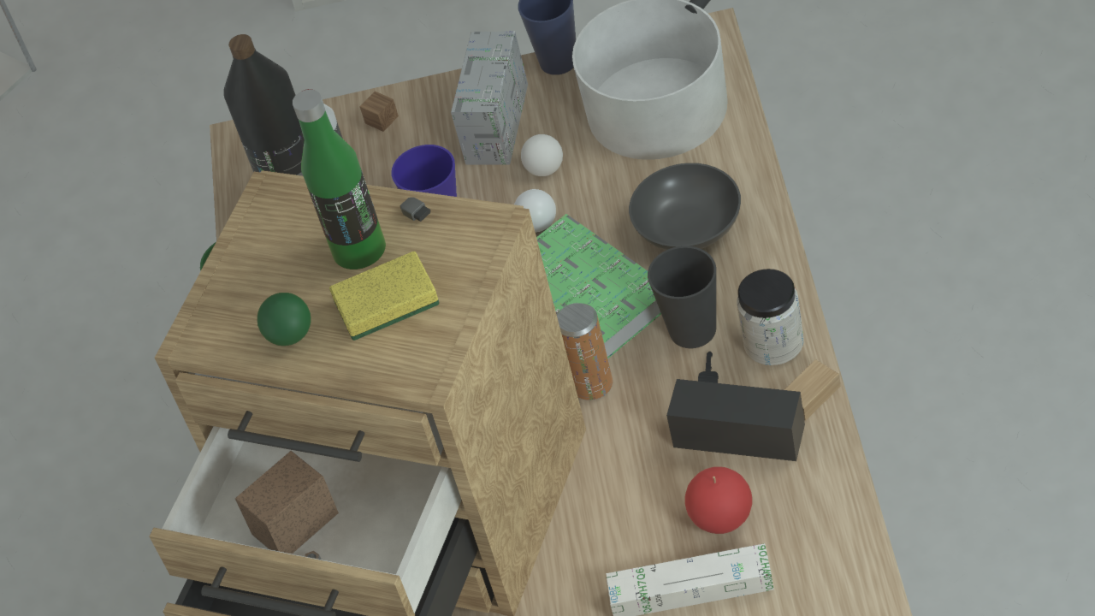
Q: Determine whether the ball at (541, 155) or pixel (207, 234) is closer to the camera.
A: ball at (541, 155)
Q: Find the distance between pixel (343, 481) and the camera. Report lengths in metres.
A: 2.51
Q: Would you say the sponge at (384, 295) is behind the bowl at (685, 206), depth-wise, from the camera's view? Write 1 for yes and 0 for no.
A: 0
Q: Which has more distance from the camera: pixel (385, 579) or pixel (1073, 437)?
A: pixel (1073, 437)
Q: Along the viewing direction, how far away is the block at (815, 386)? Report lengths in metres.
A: 2.72
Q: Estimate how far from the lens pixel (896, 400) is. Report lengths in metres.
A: 3.61
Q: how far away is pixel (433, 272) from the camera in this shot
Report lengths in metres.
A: 2.43
